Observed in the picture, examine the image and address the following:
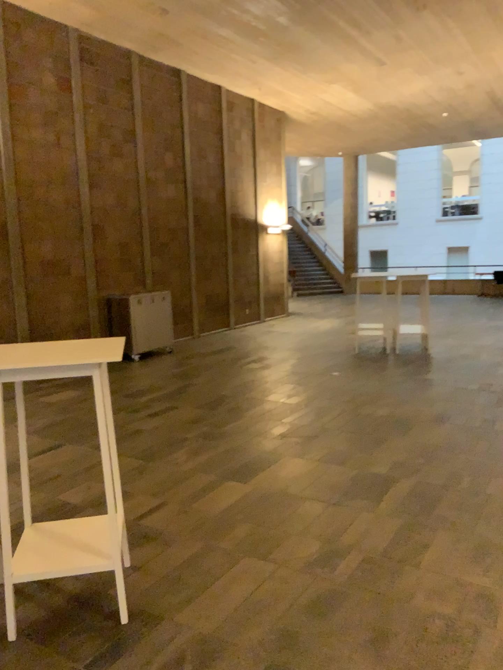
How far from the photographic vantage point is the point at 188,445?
4.57 metres

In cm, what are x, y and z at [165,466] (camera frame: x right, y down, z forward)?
(-65, 98, 415)

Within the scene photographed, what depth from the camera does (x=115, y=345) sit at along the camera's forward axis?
2.40 m

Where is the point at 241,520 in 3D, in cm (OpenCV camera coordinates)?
(-7, 110, 328)

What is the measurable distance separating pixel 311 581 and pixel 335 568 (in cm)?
17

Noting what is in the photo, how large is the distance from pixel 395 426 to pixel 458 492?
1.32 meters

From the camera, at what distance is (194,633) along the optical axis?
2336 mm

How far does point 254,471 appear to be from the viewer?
13.2 feet

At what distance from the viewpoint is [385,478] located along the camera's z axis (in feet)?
12.5

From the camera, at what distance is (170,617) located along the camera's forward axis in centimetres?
244

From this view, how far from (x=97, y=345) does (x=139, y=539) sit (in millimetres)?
1300

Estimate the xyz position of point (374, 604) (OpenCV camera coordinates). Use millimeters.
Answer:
(538, 1199, 2473)

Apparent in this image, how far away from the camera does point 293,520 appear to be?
327 centimetres

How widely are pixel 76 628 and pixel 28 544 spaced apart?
1.37ft

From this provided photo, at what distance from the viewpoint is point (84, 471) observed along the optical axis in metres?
4.08

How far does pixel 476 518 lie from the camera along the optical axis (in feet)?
10.6
